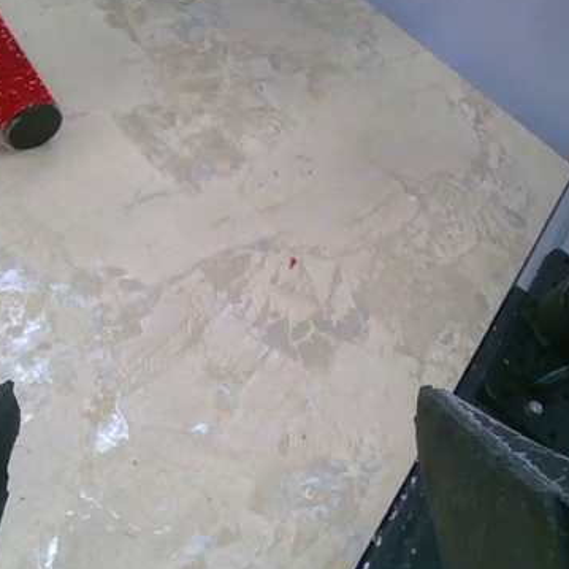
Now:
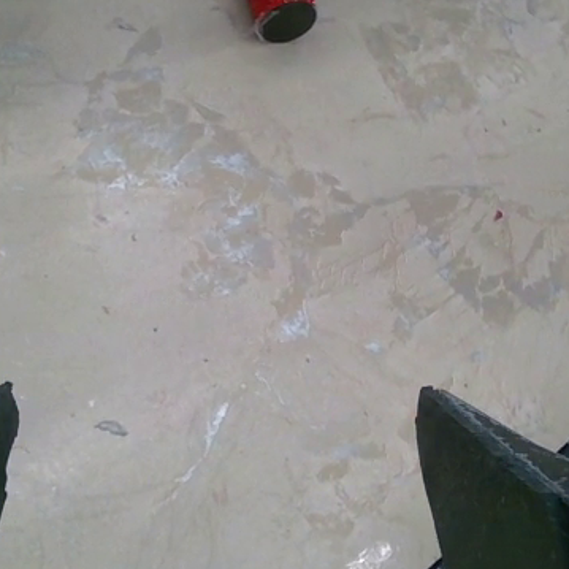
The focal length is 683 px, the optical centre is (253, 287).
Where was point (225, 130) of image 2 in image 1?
out of view
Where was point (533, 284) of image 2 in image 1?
[342, 318]
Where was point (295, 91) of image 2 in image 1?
[59, 191]
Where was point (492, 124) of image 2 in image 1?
[265, 178]
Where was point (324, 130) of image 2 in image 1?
[98, 224]
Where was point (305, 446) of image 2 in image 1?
[153, 556]
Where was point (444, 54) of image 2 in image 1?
[203, 123]
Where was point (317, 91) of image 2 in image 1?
[83, 186]
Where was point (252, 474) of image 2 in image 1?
out of view
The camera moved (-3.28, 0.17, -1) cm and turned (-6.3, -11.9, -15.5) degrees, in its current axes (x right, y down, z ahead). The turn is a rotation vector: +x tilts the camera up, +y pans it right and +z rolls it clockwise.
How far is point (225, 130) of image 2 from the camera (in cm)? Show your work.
Match in image 1: out of view, so can't triangulate
Depth by eye ≈ 40.1 cm
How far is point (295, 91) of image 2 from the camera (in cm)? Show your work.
Match in image 1: (59, 191)
Lens distortion: small
Corrected for the turn = (59, 191) rotated by (6.3, 11.9, 15.5) degrees = (243, 88)
Shift in x = 243 - 295 = -52 px
Pixels from centre = 243 - 253 = -10 px
Depth = (focal length * move right - pixels from centre * move ahead) / shift = (683 * (-3.28) - (-10) * (-1)) / (-52) = (-2240.24 - 10) / (-52) = -2250.24 / (-52) = 43.3 cm
